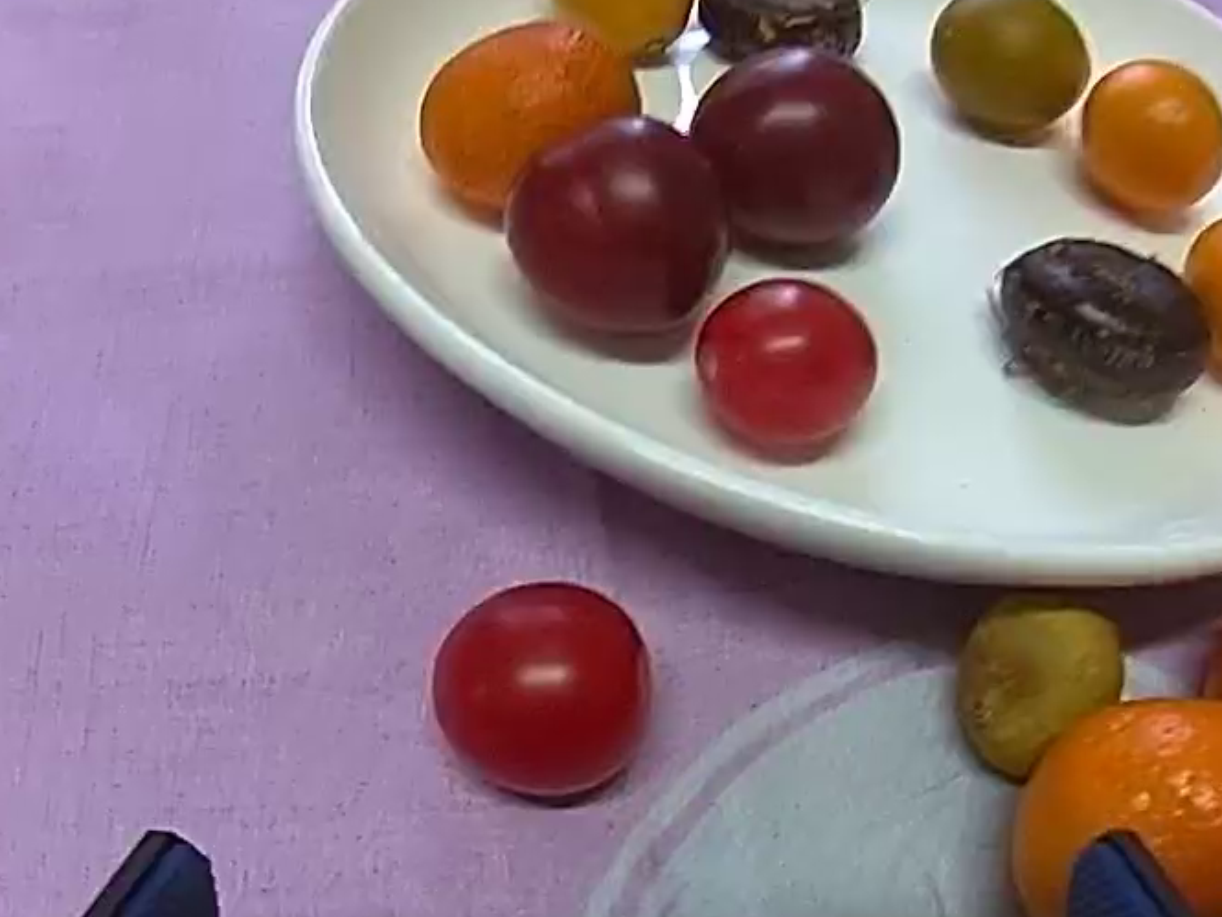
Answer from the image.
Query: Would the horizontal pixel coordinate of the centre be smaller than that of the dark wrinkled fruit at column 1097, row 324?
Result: yes
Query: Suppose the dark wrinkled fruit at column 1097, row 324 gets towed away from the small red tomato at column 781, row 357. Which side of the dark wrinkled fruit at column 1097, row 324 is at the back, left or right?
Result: left
